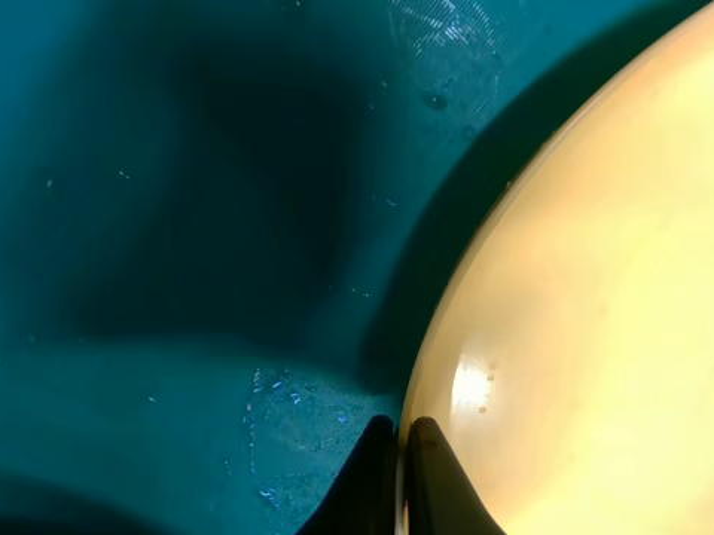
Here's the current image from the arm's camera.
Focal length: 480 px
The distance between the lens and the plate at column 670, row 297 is 9.5 centimeters.
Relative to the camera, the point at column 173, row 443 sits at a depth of 10.9 centimeters.
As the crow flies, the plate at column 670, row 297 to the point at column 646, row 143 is 3.3 centimeters.
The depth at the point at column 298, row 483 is 11.4 centimeters.
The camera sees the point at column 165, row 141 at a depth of 8.7 centimeters.
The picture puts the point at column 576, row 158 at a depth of 8.7 centimeters.
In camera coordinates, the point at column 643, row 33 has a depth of 8.1 centimeters.
